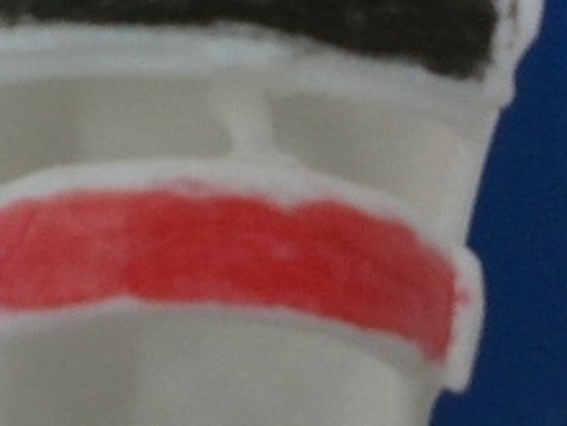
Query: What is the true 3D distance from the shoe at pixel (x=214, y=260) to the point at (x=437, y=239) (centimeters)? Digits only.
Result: 2.0
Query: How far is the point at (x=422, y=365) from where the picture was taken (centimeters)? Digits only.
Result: 9.5
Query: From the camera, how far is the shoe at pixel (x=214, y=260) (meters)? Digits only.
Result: 0.087
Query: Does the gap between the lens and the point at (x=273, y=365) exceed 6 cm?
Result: Yes
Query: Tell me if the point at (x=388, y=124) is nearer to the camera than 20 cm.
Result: Yes
